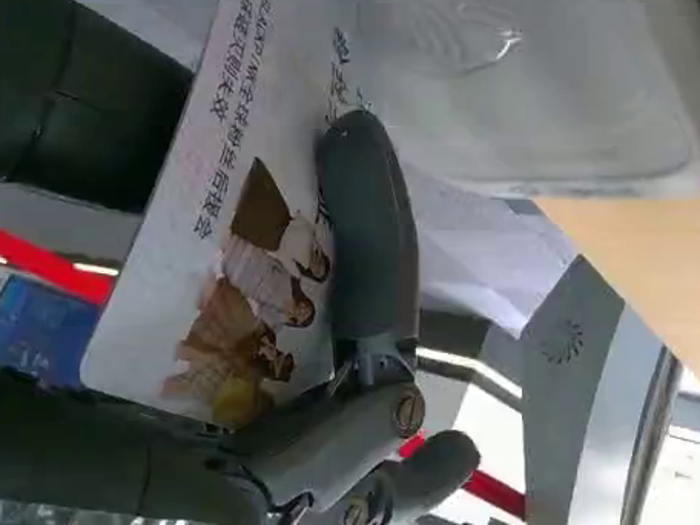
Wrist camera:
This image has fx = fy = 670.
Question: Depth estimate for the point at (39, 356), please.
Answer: About 6.15m from the camera.

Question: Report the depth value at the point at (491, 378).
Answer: Approximately 3.12m.

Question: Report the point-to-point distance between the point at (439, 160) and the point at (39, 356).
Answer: Straight line: 6.69m.

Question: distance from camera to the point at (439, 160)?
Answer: About 0.18m from the camera.

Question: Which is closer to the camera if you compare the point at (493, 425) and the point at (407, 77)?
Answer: Pretty sure it's the point at (407, 77).

